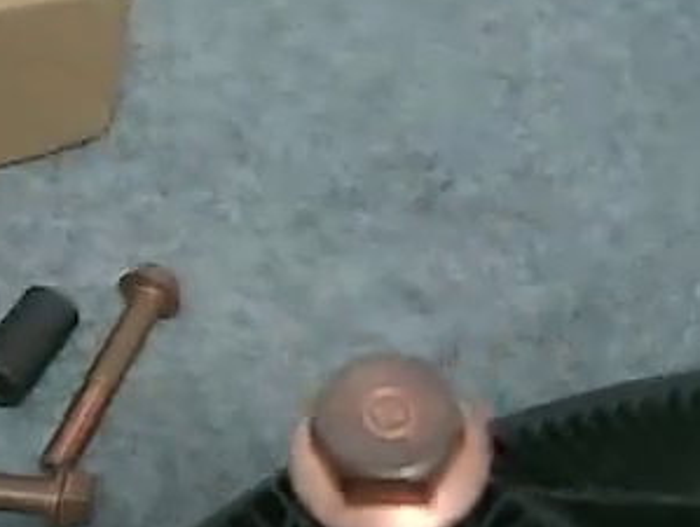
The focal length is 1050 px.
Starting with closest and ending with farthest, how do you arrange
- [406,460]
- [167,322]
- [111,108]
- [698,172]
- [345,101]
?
[406,460], [167,322], [111,108], [345,101], [698,172]

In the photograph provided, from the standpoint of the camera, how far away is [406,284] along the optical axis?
0.387m

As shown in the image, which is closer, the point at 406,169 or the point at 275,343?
the point at 275,343

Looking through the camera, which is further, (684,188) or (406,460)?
(684,188)

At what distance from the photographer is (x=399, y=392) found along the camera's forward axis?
0.108 metres

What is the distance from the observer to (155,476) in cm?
30.8

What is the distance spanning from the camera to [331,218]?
0.399m

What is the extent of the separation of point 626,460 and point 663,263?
308 millimetres

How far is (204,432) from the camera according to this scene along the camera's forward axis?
0.322 meters

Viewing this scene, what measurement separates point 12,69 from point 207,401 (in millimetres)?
119

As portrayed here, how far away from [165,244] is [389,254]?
0.271 feet

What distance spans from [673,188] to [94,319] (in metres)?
0.271

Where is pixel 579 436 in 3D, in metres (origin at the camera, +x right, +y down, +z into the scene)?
(0.033, 0.025, 0.149)

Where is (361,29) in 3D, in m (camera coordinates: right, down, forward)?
(0.006, -0.107, 0.488)

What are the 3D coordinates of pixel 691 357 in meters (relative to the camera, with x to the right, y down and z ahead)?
(0.134, 0.037, 0.404)

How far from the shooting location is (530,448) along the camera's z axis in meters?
0.151

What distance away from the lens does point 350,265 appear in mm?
385

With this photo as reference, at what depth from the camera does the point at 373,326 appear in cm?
36.9

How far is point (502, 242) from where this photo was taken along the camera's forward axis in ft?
1.370

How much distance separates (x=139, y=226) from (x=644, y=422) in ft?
0.834

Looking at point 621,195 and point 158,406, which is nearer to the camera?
point 158,406

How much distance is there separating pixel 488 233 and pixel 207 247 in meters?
0.114

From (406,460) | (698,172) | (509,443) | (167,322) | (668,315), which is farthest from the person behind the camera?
(698,172)
